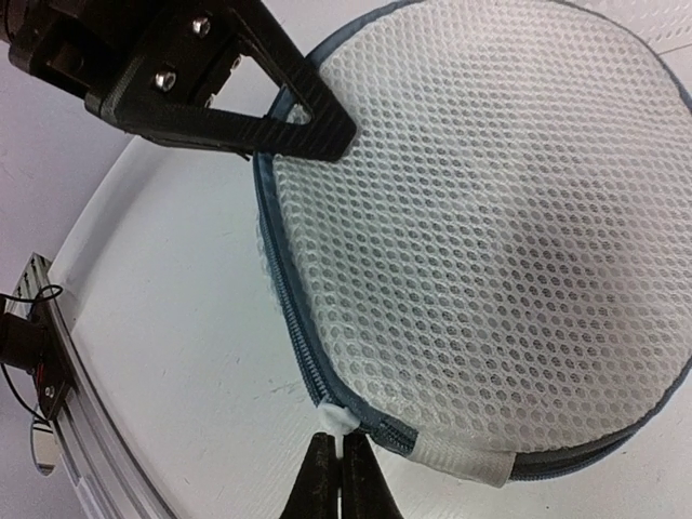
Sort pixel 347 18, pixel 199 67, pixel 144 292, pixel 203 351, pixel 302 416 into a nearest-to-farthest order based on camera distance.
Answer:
pixel 199 67, pixel 302 416, pixel 203 351, pixel 144 292, pixel 347 18

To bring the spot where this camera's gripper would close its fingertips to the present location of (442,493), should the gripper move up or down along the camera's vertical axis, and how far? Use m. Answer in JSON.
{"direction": "down", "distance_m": 0.072}

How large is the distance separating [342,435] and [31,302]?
0.55 m

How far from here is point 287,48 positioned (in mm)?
109

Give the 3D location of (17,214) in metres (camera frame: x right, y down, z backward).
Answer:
(-0.495, -0.071, -0.423)

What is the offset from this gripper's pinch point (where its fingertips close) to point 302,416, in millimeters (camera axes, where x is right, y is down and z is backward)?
(-23, 46, -122)

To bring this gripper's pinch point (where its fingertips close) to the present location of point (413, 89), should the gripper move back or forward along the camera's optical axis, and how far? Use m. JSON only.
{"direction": "forward", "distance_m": 0.035}

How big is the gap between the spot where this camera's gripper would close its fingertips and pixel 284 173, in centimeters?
8.7

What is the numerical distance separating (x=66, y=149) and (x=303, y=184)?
543 mm

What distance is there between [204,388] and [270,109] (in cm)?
21.6

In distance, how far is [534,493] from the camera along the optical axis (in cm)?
14.6

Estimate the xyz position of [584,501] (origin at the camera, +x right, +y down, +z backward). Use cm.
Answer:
(12.5, 12.2, -13.2)

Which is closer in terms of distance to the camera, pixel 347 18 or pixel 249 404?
pixel 249 404

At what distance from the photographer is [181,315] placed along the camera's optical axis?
0.30m

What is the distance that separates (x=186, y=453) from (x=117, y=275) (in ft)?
0.75

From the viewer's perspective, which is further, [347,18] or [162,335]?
[347,18]

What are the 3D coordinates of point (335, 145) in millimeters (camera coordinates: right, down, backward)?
(-1, -38, -121)

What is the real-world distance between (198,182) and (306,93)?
29.1cm

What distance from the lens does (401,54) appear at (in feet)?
0.41

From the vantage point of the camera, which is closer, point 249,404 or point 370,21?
point 370,21

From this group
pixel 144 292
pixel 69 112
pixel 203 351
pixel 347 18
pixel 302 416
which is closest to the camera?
pixel 302 416

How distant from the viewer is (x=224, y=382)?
0.826 ft

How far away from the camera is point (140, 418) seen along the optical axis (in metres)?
0.27

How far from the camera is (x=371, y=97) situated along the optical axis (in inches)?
5.06

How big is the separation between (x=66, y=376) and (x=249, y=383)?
0.807 ft

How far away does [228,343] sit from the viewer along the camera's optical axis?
0.27 m

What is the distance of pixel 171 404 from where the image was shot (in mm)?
263
